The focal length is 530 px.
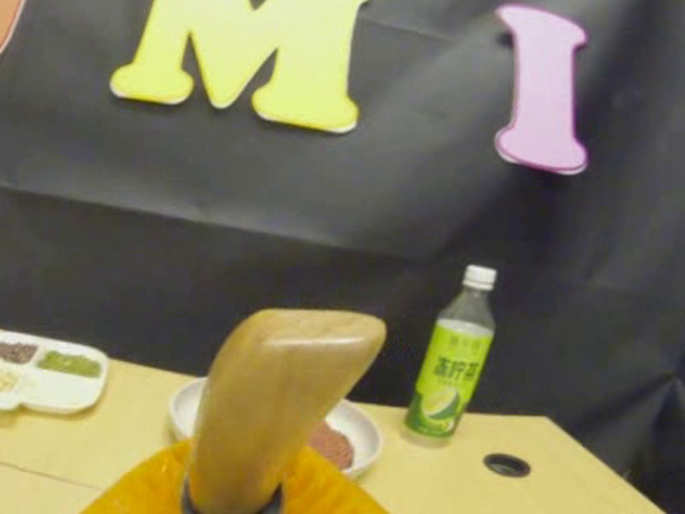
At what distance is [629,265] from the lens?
2.636 ft

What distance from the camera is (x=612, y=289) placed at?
2.637 ft

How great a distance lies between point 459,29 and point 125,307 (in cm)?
67.9

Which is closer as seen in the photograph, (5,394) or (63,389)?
(5,394)

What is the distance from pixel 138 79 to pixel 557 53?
0.650 metres

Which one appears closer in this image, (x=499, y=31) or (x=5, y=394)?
(x=5, y=394)

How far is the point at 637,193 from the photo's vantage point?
2.594 feet

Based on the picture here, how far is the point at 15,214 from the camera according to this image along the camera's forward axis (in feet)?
1.955

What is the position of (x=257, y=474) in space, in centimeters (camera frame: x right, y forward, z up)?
(-1.5, 9.6, -5.0)

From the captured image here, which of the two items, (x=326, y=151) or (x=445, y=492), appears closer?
(x=445, y=492)

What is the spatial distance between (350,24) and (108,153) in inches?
16.00

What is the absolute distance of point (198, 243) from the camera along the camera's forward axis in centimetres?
66.6

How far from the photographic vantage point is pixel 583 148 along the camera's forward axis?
0.763 meters

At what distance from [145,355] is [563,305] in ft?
2.135

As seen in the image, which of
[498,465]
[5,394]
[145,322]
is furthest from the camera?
[145,322]

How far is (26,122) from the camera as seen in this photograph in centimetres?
58.5

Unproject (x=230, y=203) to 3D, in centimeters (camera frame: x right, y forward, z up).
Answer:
(-14.7, 67.2, 8.1)

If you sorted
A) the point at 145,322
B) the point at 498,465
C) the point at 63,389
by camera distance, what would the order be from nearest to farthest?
the point at 63,389, the point at 498,465, the point at 145,322

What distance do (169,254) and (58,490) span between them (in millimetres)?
426

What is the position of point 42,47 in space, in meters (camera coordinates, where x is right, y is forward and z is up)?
(-0.402, 0.576, 0.335)

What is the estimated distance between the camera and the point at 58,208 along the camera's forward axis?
612 millimetres

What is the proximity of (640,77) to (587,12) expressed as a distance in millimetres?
160

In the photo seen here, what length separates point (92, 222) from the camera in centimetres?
62.7
